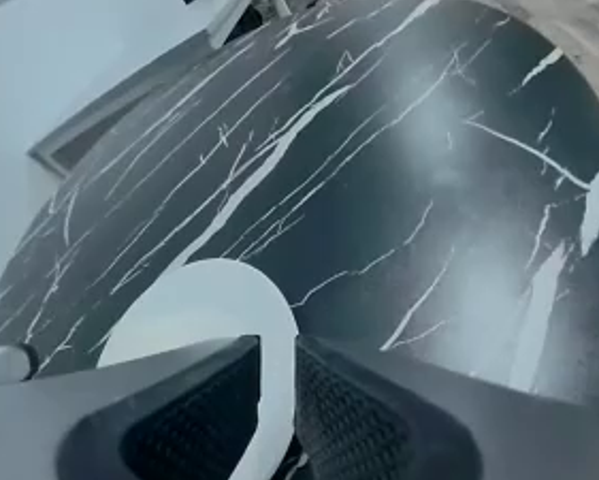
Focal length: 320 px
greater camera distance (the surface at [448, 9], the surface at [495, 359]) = surface at [448, 9]
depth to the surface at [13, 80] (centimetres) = 93.2
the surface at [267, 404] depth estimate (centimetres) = 15.4
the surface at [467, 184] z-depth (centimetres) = 16.6
